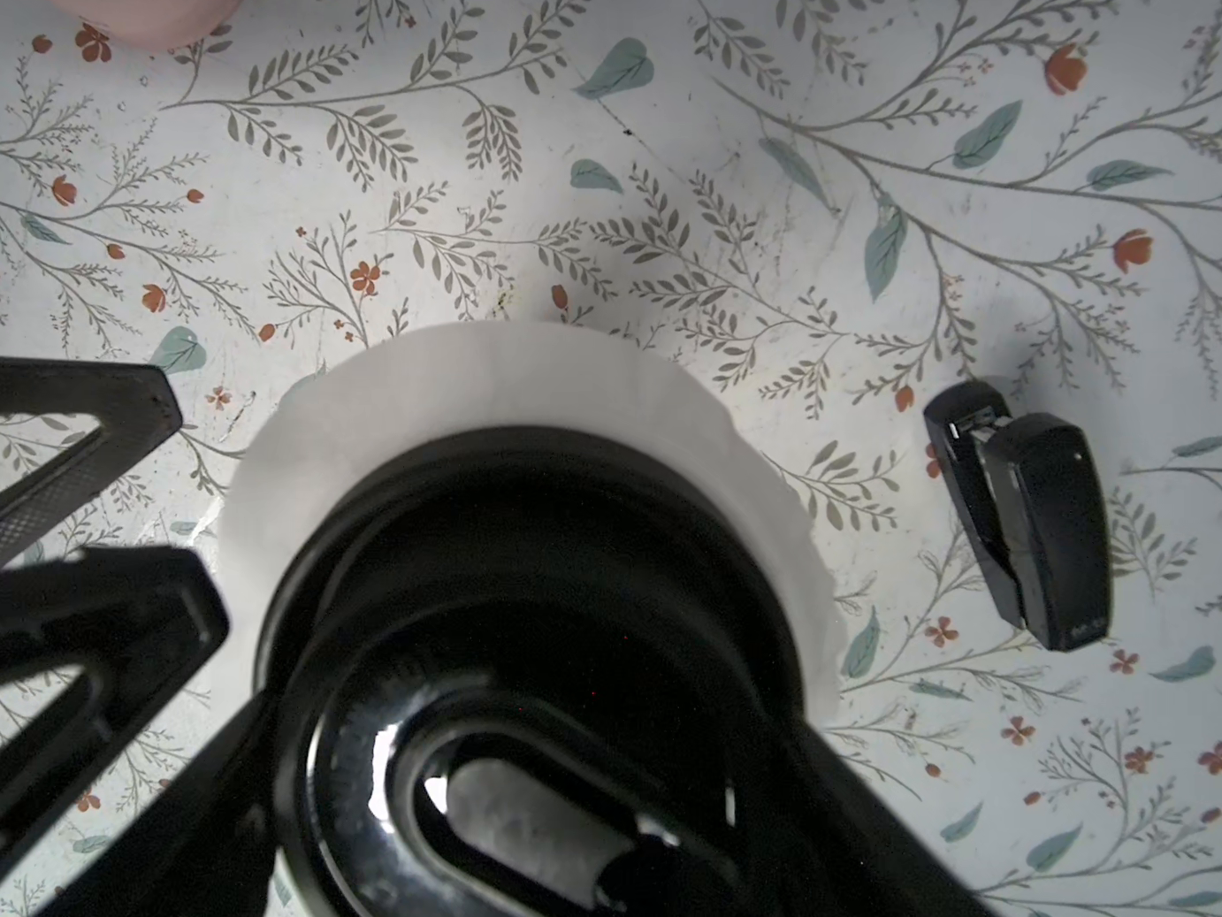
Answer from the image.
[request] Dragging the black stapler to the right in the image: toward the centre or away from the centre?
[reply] Away from the centre
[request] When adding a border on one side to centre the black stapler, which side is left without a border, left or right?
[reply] Left
